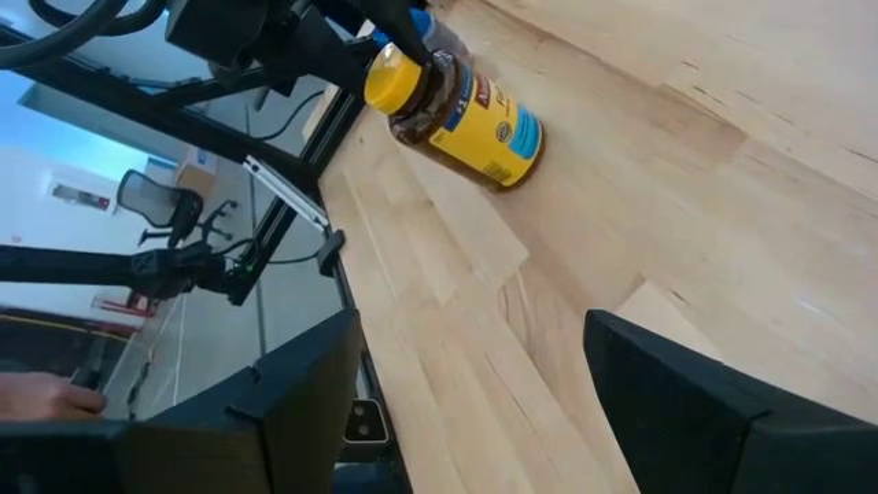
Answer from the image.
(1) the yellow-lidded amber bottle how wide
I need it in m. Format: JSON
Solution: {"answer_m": 0.065}
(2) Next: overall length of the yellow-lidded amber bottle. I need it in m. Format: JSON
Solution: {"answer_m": 0.143}
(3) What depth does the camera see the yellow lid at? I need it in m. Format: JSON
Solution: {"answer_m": 0.288}
